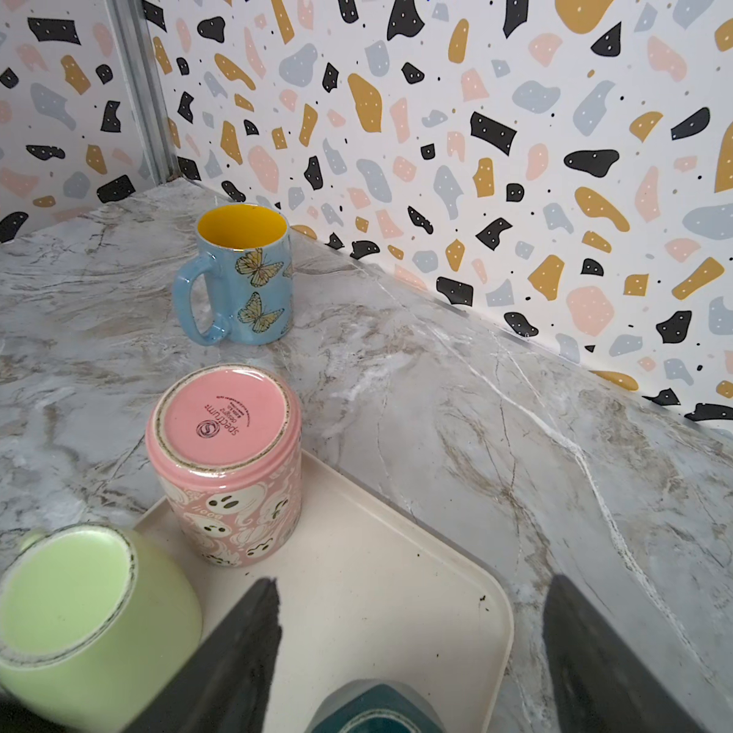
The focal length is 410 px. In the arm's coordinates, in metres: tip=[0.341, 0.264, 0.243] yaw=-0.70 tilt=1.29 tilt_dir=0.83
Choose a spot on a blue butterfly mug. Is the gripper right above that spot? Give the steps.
Blue butterfly mug: pixel (228, 258)
Spot straight below the gripper: (370, 705)
Offset right in the picture ~ -0.149 m
Offset up in the picture ~ 0.299 m
Picture right, in the arm's axes = (cos(yaw), sin(yaw)) = (cos(-0.70), sin(-0.70)) = (0.765, -0.644)
Picture up, in the arm's axes = (-sin(yaw), cos(yaw)) = (0.644, 0.765)
Move = offset right * picture right + offset up * picture up = -0.149 * (0.765, -0.644) + 0.299 * (0.644, 0.765) = (0.079, 0.325) m
Target = tip + move = (0.341, 0.264) + (0.079, 0.325) = (0.420, 0.589) m
Distance to move = sqrt(0.079**2 + 0.325**2) = 0.334 m
Lined up (within 0.02 m)? 0.334 >= 0.02, so no
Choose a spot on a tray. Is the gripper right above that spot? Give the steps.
Tray: pixel (391, 609)
Spot straight below the gripper: (370, 705)
Offset right in the picture ~ 0.018 m
Offset up in the picture ~ 0.070 m
Picture right, in the arm's axes = (cos(yaw), sin(yaw)) = (cos(-0.70), sin(-0.70)) = (0.765, -0.644)
Picture up, in the arm's axes = (-sin(yaw), cos(yaw)) = (0.644, 0.765)
Move = offset right * picture right + offset up * picture up = 0.018 * (0.765, -0.644) + 0.070 * (0.644, 0.765) = (0.059, 0.042) m
Target = tip + move = (0.341, 0.264) + (0.059, 0.042) = (0.400, 0.306) m
Distance to move = sqrt(0.059**2 + 0.042**2) = 0.072 m
Lined up (within 0.02 m)? 0.072 >= 0.02, so no
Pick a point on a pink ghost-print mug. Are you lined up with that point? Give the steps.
Pink ghost-print mug: pixel (223, 423)
Spot straight below the gripper: (370, 705)
Offset right in the picture ~ -0.097 m
Offset up in the picture ~ 0.125 m
Picture right, in the arm's axes = (cos(yaw), sin(yaw)) = (cos(-0.70), sin(-0.70)) = (0.765, -0.644)
Picture up, in the arm's axes = (-sin(yaw), cos(yaw)) = (0.644, 0.765)
Move = offset right * picture right + offset up * picture up = -0.097 * (0.765, -0.644) + 0.125 * (0.644, 0.765) = (0.006, 0.158) m
Target = tip + move = (0.341, 0.264) + (0.006, 0.158) = (0.347, 0.422) m
Distance to move = sqrt(0.006**2 + 0.158**2) = 0.158 m
Lined up (within 0.02 m)? 0.158 >= 0.02, so no
